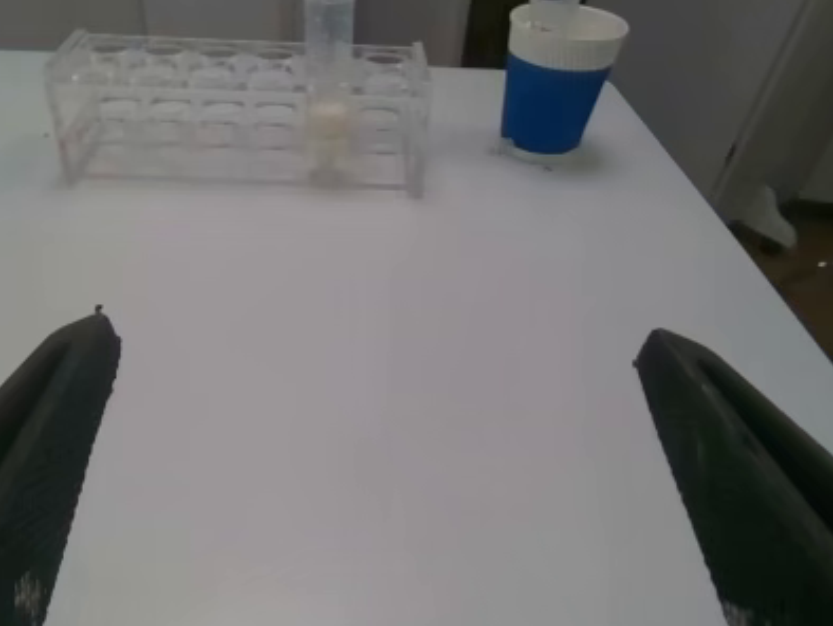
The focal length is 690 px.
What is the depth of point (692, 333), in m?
0.36
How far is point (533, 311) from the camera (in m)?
0.37
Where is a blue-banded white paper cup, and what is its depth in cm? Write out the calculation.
Pixel: (563, 60)
Endpoints: (505, 78), (600, 88)
Span in pixels = √((600 - 505)² + (88 - 78)²) = 96 px
Actual span ≈ 6.3 cm
Distance from the camera = focal length × actual span / span in pixels = 690 × 6.3 / 96 = 45.3 cm
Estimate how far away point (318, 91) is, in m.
0.43
